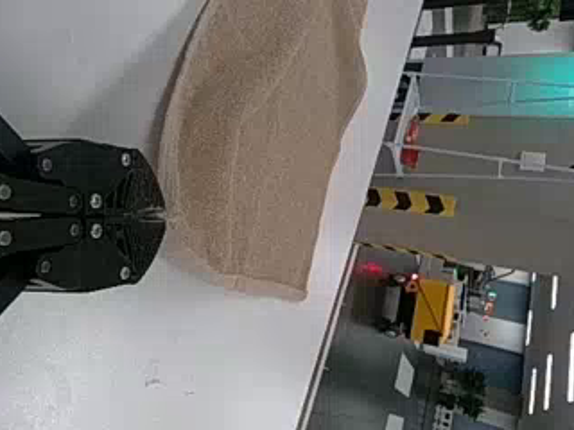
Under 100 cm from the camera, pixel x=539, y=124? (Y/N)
N

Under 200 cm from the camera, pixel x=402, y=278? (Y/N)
N

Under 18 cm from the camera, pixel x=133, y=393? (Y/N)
N

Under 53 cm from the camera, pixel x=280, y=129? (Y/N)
Y

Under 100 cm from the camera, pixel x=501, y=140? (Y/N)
N

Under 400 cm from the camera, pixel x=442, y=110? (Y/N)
Y

